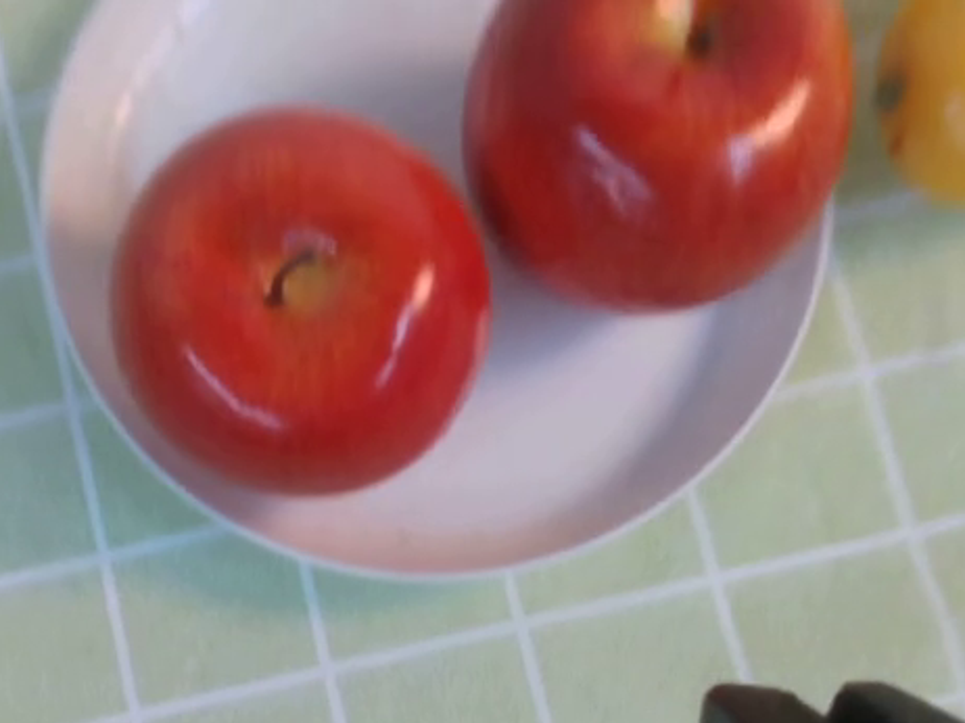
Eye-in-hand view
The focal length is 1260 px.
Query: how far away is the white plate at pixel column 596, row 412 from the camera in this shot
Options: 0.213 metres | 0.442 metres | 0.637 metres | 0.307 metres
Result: 0.307 metres
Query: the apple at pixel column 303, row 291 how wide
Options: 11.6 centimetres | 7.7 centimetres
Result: 7.7 centimetres
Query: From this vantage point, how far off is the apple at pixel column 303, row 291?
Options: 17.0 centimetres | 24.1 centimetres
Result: 24.1 centimetres
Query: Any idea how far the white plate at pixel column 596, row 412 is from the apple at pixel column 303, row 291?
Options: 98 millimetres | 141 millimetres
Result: 98 millimetres
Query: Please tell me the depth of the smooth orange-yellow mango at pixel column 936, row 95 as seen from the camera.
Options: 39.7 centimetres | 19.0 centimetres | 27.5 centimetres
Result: 27.5 centimetres
